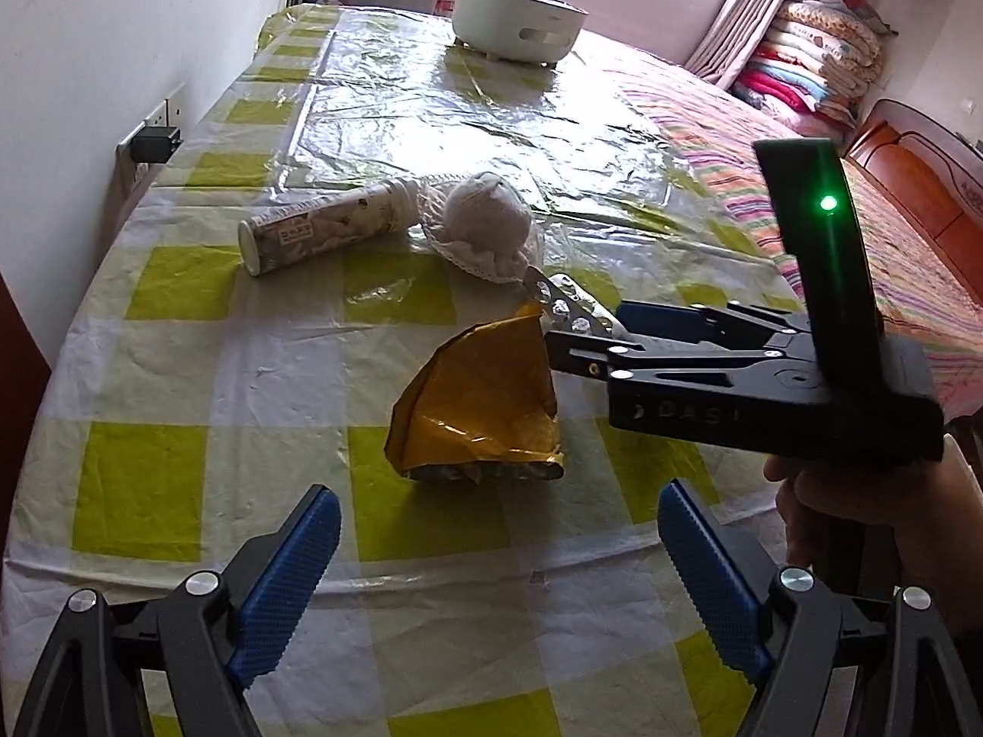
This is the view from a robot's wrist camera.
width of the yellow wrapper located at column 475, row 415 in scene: 5.8 centimetres
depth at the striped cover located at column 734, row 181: 57.6 centimetres
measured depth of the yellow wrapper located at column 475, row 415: 16.4 centimetres
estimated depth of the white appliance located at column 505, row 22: 56.0 centimetres
